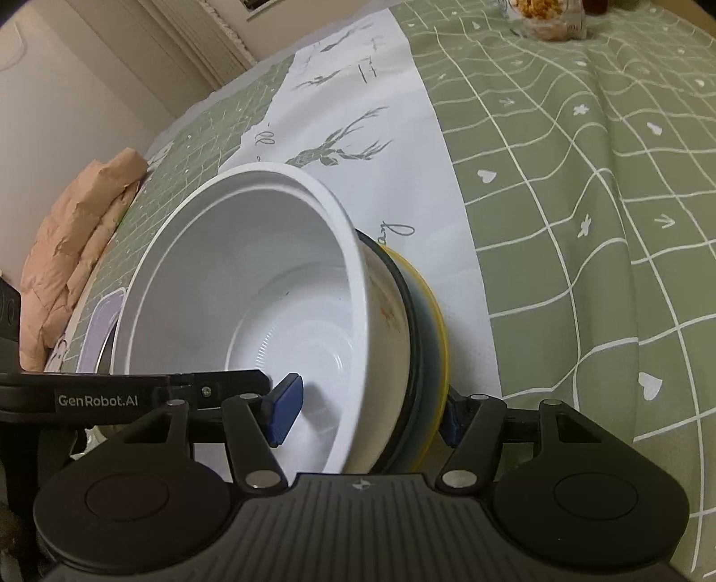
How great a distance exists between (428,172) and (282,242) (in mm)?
167

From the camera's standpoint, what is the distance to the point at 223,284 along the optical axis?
151 millimetres

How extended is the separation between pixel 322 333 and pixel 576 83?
275 millimetres

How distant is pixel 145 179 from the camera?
0.872 metres

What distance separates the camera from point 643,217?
0.149 meters

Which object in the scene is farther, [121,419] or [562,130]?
[562,130]

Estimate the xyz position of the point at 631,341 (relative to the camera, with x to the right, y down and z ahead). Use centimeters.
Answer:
(10.4, 1.5, 9.7)

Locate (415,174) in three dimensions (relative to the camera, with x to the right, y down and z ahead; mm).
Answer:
(43, -105, 260)

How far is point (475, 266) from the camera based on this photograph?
19.2 centimetres

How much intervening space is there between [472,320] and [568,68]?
0.260 meters

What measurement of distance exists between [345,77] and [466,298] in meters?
0.396

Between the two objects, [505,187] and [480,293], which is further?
[505,187]

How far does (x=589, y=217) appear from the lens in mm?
139

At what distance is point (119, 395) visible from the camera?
115 mm

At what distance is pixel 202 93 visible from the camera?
1.808 meters

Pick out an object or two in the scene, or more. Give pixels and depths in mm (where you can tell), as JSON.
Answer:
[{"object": "black-rimmed cream bowl", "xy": [389, 314]}, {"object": "yellow-rimmed plate", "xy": [441, 323]}, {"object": "green checked cloth", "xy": [582, 224], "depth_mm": 146}, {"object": "white bowl", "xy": [251, 278], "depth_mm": 152}]

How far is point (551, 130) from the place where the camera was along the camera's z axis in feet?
0.684

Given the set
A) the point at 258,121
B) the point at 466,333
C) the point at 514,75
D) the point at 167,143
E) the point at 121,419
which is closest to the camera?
the point at 121,419
